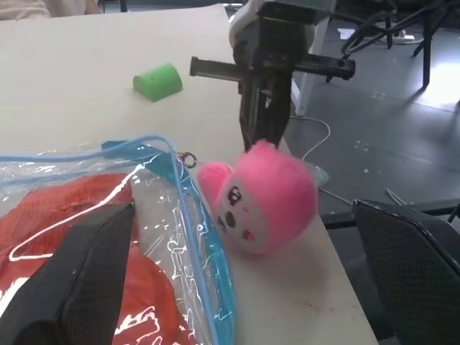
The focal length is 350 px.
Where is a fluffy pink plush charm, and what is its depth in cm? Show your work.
Position in the image: (263, 200)
Endpoints: (243, 153), (283, 243)
Span in the image = sqrt((283 - 243)^2 + (243 - 153)^2) = 98 px
Real span ≈ 6.9 cm
Depth = focal length * real span / span in the image = 350 * 6.9 / 98 = 24.6 cm
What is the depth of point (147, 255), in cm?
27.3
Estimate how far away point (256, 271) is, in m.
0.267
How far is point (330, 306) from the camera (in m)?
0.250
